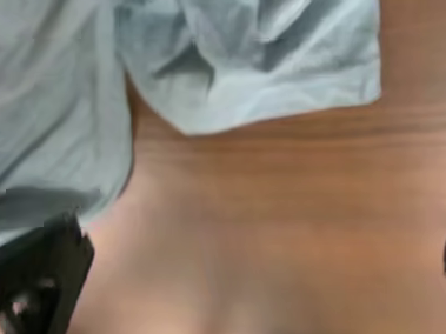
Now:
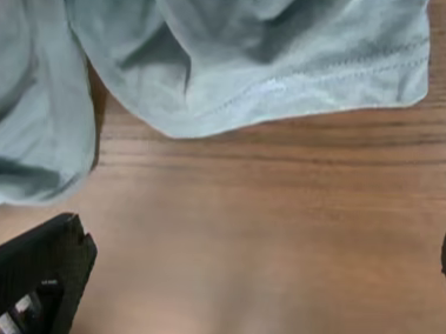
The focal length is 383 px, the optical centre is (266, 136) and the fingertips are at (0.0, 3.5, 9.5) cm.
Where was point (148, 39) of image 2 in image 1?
[178, 56]
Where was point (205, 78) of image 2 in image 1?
[224, 82]
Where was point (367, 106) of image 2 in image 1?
[339, 105]
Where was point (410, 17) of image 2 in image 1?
[365, 40]
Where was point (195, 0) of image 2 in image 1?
[218, 28]
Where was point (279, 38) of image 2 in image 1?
[277, 54]
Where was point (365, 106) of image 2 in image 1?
[337, 105]
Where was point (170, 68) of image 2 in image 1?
[195, 76]
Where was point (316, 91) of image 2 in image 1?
[301, 94]
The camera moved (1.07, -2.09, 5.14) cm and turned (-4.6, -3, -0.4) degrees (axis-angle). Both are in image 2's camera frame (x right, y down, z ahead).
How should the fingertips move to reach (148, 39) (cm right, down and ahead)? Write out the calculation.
In image 1: (178, 56)
Lens distortion: small
With the camera's turn undone = (178, 56) rotated by (4.6, 3, 0.4) degrees = (198, 24)
Shift in x = 198 − 148 = 50 px
Pixels from centre = 198 − 266 = -68 px
Depth = (focal length × move right − pixels from centre × move ahead) ÷ shift = (383 × 1.07 − (-68) × 5.14) ÷ 50 = (409.81 − (-349.52)) ÷ 50 = 759.33 ÷ 50 = 15.2 cm
Right of the camera = (x − centre x) × depth ÷ focal length = (148 − 266) × 15.2 ÷ 383 = -4.7 cm
Down from the camera = (y − centre y) × depth ÷ focal length = (39 − 136) × 15.2 ÷ 383 = -3.8 cm
From the fingertips = (right, down, depth) − fingertips = (-4.7, -3.8, 15.2) − (0.0, 3.5, 9.5) = (-4.7, -7.3, 5.7) cm
Between the fingers? no
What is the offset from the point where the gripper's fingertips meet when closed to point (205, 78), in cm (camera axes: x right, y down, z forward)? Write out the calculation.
In image 1: (224, 82)
Lens distortion: small
With the camera's turn undone = (224, 82) rotated by (4.6, 3, 0.4) degrees = (244, 50)
Shift in x = 244 − 205 = 39 px
Pixels from centre = 244 − 266 = -22 px
Depth = (focal length × move right − pixels from centre × move ahead) ÷ shift = (383 × 1.07 − (-22) × 5.14) ÷ 39 = (409.81 − (-113.08)) ÷ 39 = 522.89 ÷ 39 = 13.4 cm
Right of the camera = (x − centre x) × depth ÷ focal length = (205 − 266) × 13.4 ÷ 383 = -2.1 cm
Down from the camera = (y − centre y) × depth ÷ focal length = (78 − 136) × 13.4 ÷ 383 = -2.0 cm
From the fingertips = (right, down, depth) − fingertips = (-2.1, -2.0, 13.4) − (0.0, 3.5, 9.5) = (-2.1, -5.5, 3.9) cm
Between the fingers? no
